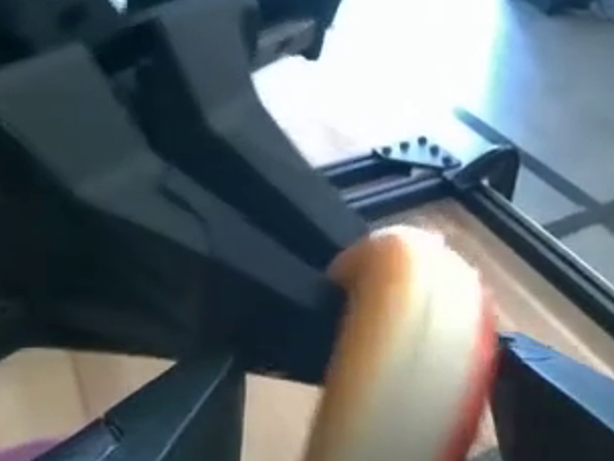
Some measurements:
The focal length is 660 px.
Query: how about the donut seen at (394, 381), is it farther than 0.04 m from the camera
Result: yes
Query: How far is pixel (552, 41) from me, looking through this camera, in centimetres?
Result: ~305.3 cm
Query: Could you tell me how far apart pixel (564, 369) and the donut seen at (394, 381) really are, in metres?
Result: ~0.024 m
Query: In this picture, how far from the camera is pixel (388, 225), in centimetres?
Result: ~57.2 cm
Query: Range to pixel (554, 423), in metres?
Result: ~0.084 m
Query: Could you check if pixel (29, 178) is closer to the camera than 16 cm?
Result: yes
